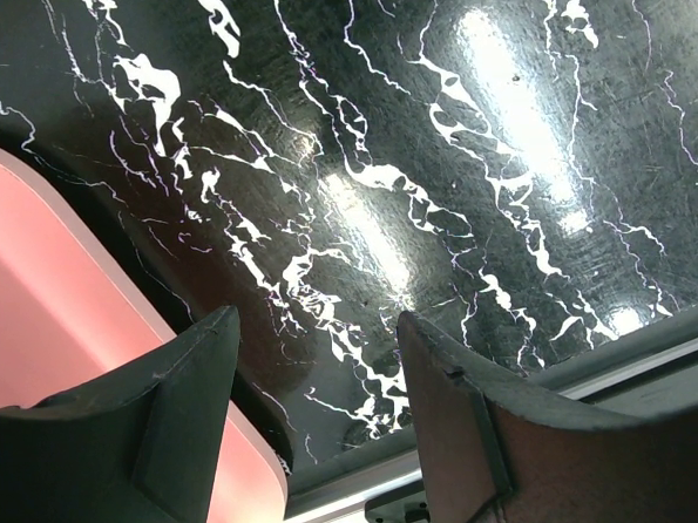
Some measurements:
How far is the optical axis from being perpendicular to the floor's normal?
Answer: 66 deg
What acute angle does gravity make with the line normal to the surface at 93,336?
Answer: 1 deg
